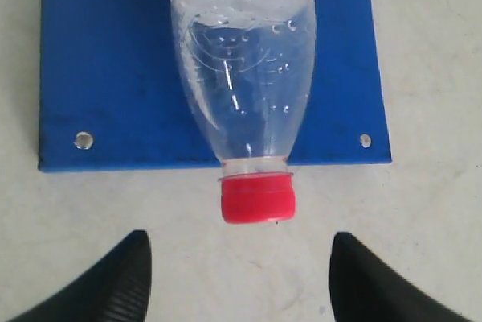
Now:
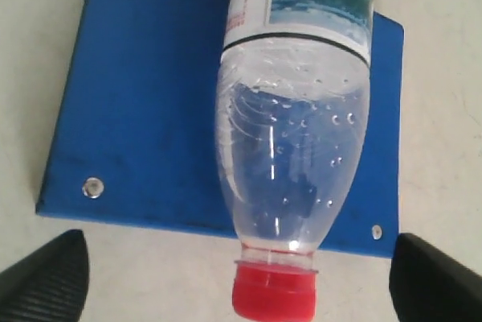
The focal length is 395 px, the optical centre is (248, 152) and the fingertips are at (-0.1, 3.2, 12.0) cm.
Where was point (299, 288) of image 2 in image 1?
[275, 188]
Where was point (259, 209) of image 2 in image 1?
[230, 128]
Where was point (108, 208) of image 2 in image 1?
[102, 156]
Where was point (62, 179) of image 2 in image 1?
[54, 137]
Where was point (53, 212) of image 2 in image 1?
[53, 166]
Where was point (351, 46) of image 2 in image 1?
out of view
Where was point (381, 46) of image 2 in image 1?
out of view
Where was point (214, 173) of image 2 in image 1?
[187, 109]
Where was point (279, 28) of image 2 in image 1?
out of view
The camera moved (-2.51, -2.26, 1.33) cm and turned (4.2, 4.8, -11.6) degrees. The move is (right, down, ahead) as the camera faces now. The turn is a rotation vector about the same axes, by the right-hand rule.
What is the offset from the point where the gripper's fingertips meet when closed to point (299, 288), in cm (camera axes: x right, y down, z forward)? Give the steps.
Same point in image 1: (275, 188)
Lens distortion: small
Without the rotation = (275, 188) rotated by (-4.2, -4.8, 11.6) degrees = (231, 219)
Shift in y = 219 - 288 = -69 px
Pixels from centre = 219 - 152 = 67 px
Depth = (focal length · move down - pixels from centre · move ahead) / shift = (395 · (-2.26) - 67 · 1.33) / (-69) = (-892.7 - 89.11) / (-69) = -981.81 / (-69) = 14.2 cm
Right of the camera = (x - centre x) · depth / focal length = (299 - 248) · 14.2 / 395 = 1.8 cm
Down from the camera = (y - centre y) · depth / focal length = (288 - 152) · 14.2 / 395 = 4.9 cm
Offset = (right, down, depth) - fingertips = (1.8, 4.9, 14.2) - (-0.1, 3.2, 12.0) = (1.9, 1.7, 2.2) cm
Would the fingertips close on that exact spot? no
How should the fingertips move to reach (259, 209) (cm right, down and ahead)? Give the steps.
Same point in image 1: (230, 128)
Lens distortion: small
Without the rotation = (230, 128) rotated by (-4.2, -4.8, 11.6) degrees = (199, 150)
Shift in x = 199 - 259 = -60 px
Pixels from centre = 199 - 248 = -49 px
Depth = (focal length · move right - pixels from centre · move ahead) / shift = (395 · (-2.51) - (-49) · 1.33) / (-60) = (-991.45 - (-65.17)) / (-60) = -926.28 / (-60) = 15.4 cm
Right of the camera = (x - centre x) · depth / focal length = (259 - 248) · 15.4 / 395 = 0.4 cm
Down from the camera = (y - centre y) · depth / focal length = (209 - 152) · 15.4 / 395 = 2.2 cm
Offset = (right, down, depth) - fingertips = (0.4, 2.2, 15.4) - (-0.1, 3.2, 12.0) = (0.5, -1.0, 3.4) cm
Would the fingertips close on that exact spot? no
